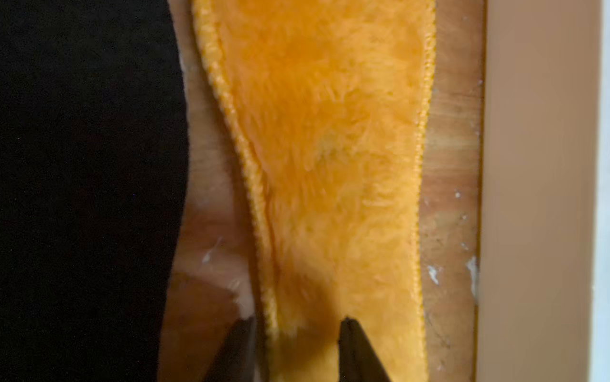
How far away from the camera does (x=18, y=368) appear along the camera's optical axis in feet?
0.23

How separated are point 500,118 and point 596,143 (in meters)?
0.03

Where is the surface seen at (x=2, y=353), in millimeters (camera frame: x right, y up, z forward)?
(-64, -32, 69)

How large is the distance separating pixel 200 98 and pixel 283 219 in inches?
1.52

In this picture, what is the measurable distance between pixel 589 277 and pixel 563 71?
0.185 feet

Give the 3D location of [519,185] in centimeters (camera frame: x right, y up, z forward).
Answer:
(7.5, 0.2, 11.6)

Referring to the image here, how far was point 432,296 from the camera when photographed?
128 mm

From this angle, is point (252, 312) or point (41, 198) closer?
point (41, 198)

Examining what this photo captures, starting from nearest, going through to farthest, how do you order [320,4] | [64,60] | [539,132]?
1. [64,60]
2. [320,4]
3. [539,132]

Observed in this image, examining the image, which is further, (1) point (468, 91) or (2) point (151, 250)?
(1) point (468, 91)

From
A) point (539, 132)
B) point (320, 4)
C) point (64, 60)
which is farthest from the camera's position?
point (539, 132)

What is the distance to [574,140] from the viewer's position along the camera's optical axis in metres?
0.10

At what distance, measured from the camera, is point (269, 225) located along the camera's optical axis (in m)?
0.09

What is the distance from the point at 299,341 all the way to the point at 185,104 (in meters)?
0.07

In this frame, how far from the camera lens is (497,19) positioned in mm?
118

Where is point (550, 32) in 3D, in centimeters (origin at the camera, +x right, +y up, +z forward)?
(7.7, 4.7, 10.0)

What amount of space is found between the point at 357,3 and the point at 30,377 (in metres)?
0.12

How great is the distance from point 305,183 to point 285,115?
19mm

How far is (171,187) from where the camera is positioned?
0.08 m

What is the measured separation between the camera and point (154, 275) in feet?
0.26

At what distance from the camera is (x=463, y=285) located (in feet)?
0.44

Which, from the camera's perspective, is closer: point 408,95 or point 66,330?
point 66,330

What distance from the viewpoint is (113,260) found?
76 millimetres
